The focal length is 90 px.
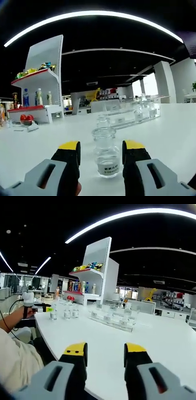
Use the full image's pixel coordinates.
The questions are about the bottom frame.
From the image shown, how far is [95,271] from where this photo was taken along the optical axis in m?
1.250

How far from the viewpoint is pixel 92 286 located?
141.7 cm

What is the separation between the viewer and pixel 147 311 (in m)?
1.121

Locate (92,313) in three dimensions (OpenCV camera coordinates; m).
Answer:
(-0.040, 0.083, 0.615)

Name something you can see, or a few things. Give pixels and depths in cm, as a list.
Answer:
- reagent rack (111,320): 51.6 cm

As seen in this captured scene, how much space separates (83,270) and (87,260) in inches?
23.51

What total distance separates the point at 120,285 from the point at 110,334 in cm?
548.6

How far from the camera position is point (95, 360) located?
207 millimetres

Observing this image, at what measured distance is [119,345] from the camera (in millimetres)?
301

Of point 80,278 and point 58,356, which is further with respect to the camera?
point 80,278

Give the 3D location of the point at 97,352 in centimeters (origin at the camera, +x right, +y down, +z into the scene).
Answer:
(-0.4, 16.5, 24.6)

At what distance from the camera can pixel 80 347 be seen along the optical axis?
3.64 inches

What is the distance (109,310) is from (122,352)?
0.332 m

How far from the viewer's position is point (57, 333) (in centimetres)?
32.8

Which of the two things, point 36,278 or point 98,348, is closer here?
point 98,348

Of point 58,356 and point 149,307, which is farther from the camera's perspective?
point 149,307

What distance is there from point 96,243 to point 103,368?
199.5 centimetres

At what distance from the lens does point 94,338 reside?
345 millimetres
